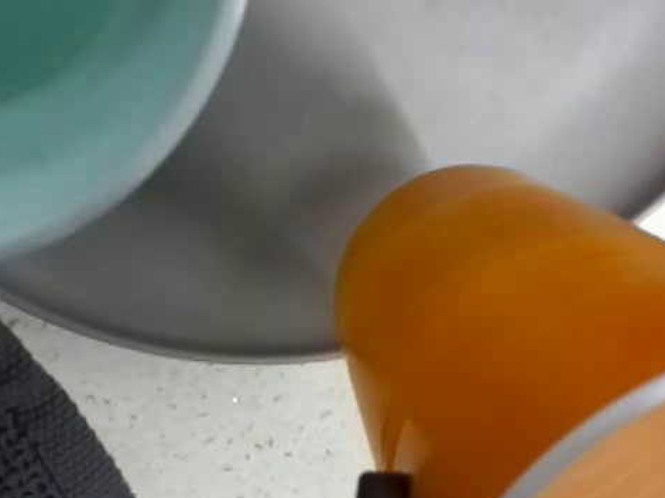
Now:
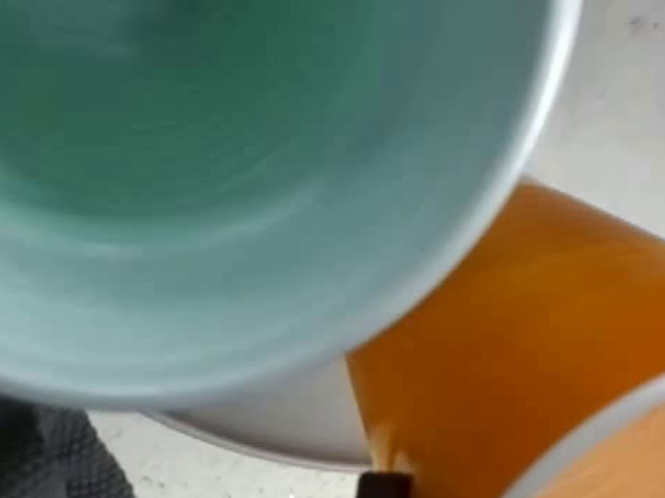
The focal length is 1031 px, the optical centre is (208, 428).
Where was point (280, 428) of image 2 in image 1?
[204, 329]
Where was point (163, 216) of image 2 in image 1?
out of view
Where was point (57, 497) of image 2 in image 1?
out of view
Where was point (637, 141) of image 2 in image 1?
out of view
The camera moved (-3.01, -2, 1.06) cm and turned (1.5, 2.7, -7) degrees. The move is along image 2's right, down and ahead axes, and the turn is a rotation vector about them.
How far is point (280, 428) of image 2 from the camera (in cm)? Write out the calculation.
Match in image 1: (204, 329)
Lens distortion: small
Without the rotation = (204, 329) rotated by (-1.5, -2.7, 7) degrees = (166, 353)
Parallax in x = 166 - 280 = -114 px
Pixels from centre = 166 - 208 = -42 px
Depth = (focal length * move right - pixels from centre * move ahead) / parallax = (1031 * (-3.01) - (-42) * 1.06) / (-114) = (-3103.31 - (-44.52)) / (-114) = -3058.79 / (-114) = 26.8 cm
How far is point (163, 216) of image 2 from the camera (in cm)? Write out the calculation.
Match in image 1: out of view, so can't triangulate
Estimated depth ≈ 15.5 cm
